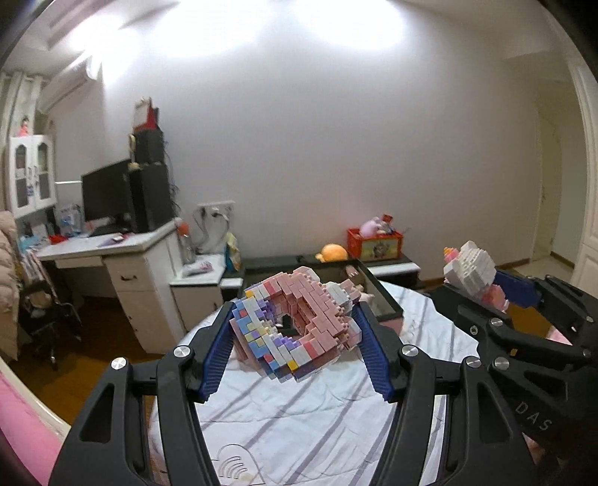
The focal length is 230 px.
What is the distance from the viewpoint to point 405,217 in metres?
1.542

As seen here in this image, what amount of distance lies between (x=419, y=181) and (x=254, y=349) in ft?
5.709

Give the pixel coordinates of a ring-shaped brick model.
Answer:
[297,331]

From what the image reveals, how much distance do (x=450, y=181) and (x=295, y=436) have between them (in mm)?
1930

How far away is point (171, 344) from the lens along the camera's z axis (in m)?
1.126

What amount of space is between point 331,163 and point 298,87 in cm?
55.4

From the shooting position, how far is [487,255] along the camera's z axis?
10.6 centimetres

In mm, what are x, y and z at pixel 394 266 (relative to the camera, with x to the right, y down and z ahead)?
(608, 121, 1296)

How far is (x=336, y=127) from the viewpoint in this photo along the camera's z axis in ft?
4.301

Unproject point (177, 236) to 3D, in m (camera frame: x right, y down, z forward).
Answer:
(-0.726, -0.060, 1.312)

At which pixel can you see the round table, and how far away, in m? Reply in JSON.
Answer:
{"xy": [299, 421], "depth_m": 0.224}

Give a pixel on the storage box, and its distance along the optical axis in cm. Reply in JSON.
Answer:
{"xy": [376, 295], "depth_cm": 44.2}

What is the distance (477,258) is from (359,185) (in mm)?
1441

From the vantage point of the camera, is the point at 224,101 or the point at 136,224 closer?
the point at 136,224

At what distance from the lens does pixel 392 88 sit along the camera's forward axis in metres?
1.227

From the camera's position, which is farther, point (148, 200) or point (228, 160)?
point (228, 160)

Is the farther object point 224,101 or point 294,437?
point 224,101

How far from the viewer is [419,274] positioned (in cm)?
170.4

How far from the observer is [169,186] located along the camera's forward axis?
4.373 ft

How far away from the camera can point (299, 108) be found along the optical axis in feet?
4.122
